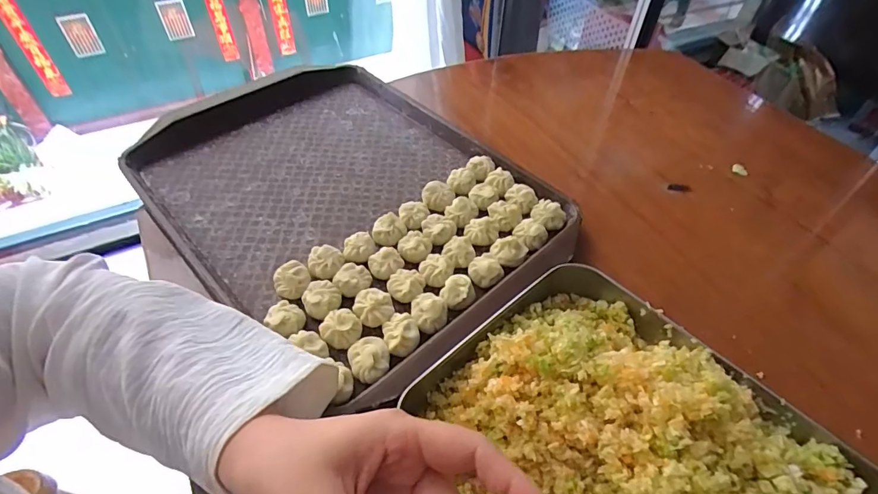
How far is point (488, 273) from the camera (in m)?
0.383
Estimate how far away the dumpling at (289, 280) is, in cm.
37.6
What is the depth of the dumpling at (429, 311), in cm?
36.3
